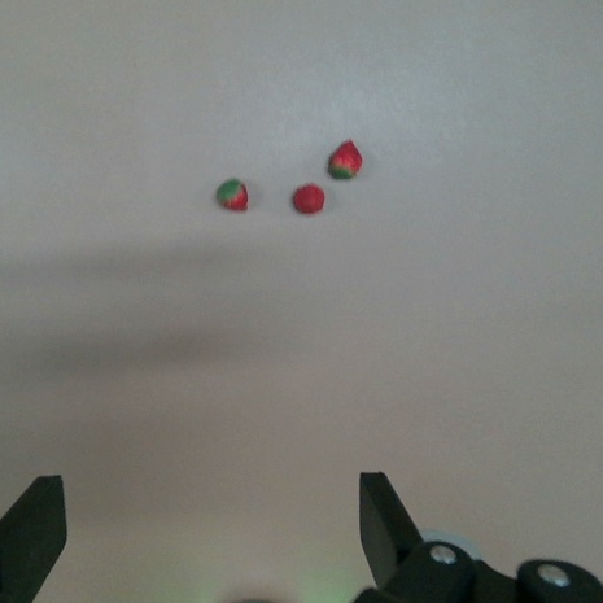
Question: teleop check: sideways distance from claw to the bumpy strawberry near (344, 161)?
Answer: Right: 4.5 inches

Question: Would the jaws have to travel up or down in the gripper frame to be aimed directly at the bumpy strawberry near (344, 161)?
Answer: Up

